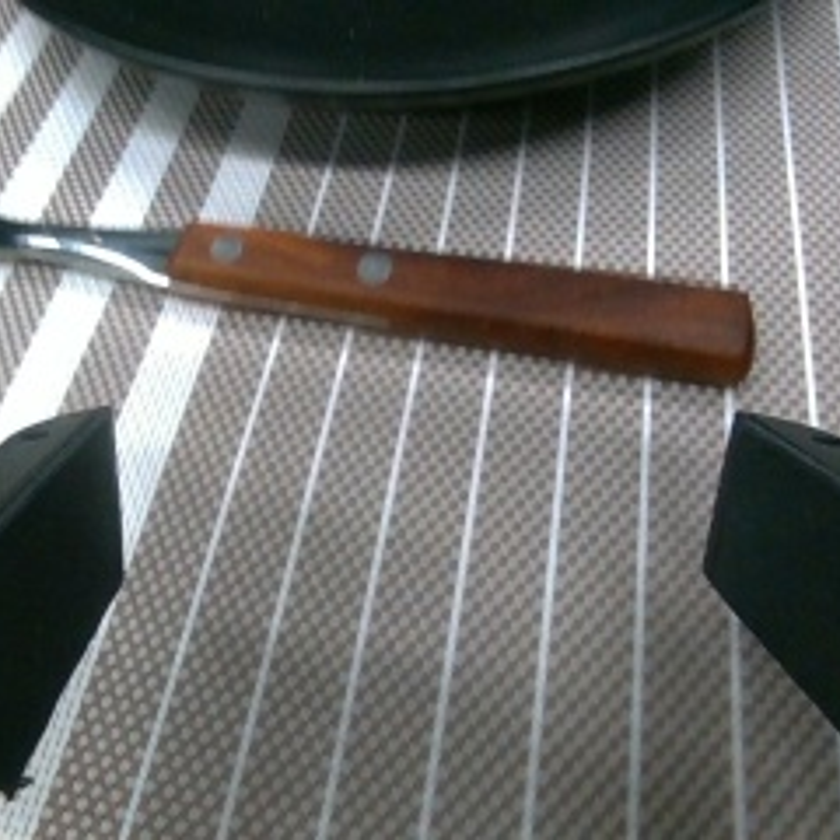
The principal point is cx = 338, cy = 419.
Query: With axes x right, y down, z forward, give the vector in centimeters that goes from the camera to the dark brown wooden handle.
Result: (4.4, -1.5, 12.2)
